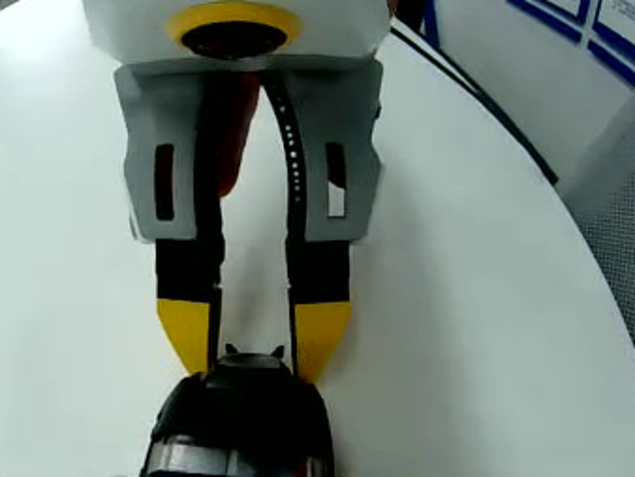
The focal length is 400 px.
Give me the range from the camera to the point at (476, 143). Reply in plain English. -> Roughly 33.9 centimetres from the viewpoint.
Which is nearer to the camera, would you say: the point at (295, 228) or the point at (485, 252)? Reply in plain English. -> Going with the point at (295, 228).
Which of the two, the point at (151, 145) or the point at (570, 132), is further from the camera? Reply in plain English. -> The point at (570, 132), by depth.
distance camera the point at (83, 46)
Reply in plain English. -> I'd estimate 47.7 centimetres.
Give me the depth of the point at (224, 216). Reply in plain English. -> Approximately 23.7 centimetres.
